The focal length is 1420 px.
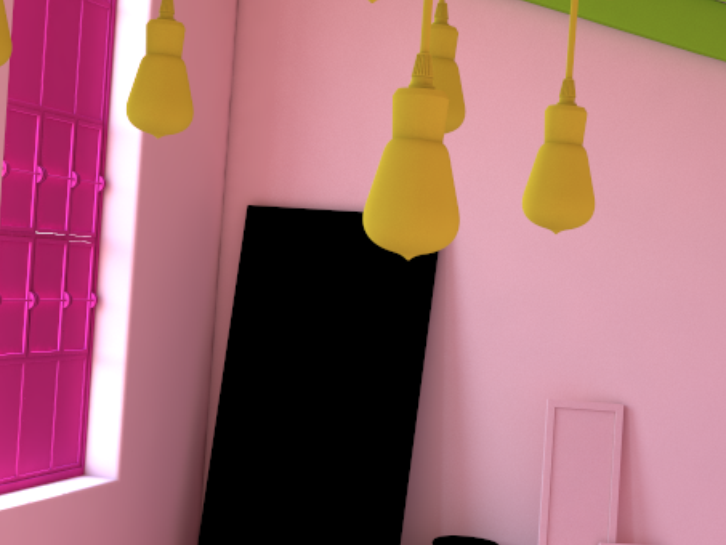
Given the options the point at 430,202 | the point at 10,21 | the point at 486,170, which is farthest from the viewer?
the point at 486,170

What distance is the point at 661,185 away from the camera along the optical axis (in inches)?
295

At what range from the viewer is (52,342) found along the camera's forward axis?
7.03 metres

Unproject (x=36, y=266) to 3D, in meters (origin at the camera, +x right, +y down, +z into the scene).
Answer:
(-1.55, -0.02, 6.83)

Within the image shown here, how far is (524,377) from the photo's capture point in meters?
7.71

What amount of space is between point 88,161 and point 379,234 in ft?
19.6

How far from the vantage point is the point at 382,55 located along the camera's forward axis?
8010 mm

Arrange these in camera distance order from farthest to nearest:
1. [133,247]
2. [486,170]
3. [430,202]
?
[486,170] > [133,247] > [430,202]

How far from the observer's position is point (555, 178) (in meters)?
1.94

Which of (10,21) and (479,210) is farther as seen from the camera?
(479,210)

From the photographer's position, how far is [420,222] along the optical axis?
4.74ft

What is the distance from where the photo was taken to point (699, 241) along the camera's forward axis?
7428 millimetres

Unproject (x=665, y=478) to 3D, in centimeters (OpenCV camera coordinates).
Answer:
(161, 109, 746)

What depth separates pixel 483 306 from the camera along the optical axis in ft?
25.6

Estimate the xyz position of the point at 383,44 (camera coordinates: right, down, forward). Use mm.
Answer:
(119, -1274, 8007)

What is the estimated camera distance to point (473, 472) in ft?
25.6

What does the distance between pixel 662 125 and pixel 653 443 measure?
168 centimetres

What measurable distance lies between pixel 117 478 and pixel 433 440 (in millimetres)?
1747

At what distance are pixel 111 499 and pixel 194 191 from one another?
1.77m

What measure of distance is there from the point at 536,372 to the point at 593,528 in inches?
35.1

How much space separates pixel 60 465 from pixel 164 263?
121 centimetres

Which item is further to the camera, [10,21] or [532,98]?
[532,98]

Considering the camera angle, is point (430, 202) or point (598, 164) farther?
point (598, 164)
